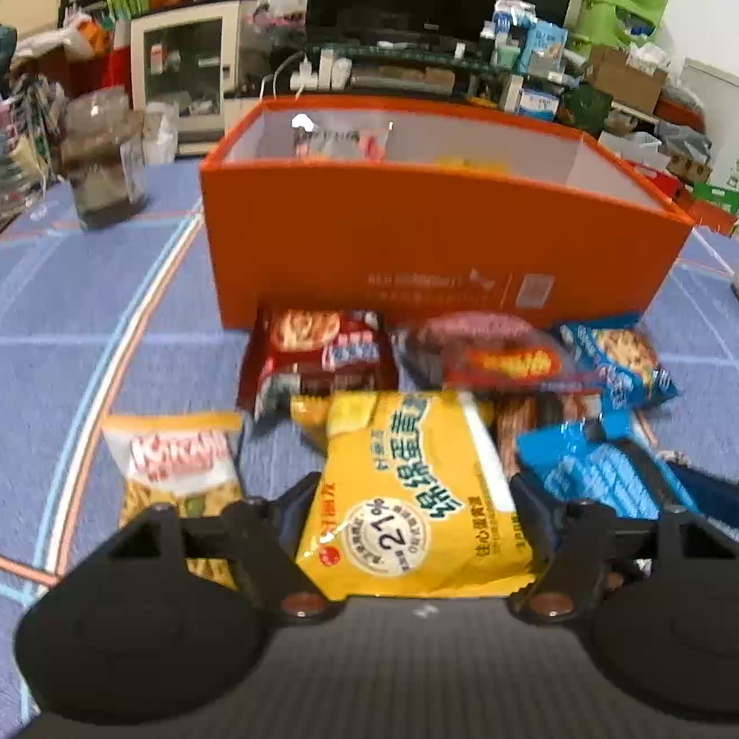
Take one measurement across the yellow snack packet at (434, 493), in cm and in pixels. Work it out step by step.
True span ~ 6.1 cm
Opposite edges: (314, 497), (509, 492)
Apparent span = sqrt((509 - 314)**2 + (497 - 492)**2) = 195 px
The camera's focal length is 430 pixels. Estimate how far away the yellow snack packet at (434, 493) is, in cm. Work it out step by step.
Distance = focal length * true span / apparent span = 430 * 6.1 / 195 = 13.5 cm
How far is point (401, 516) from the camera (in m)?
0.119
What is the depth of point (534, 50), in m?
1.139
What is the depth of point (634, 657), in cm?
4.4
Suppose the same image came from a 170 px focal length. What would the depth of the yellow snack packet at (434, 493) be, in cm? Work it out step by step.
Distance = focal length * true span / apparent span = 170 * 6.1 / 195 = 5.3 cm
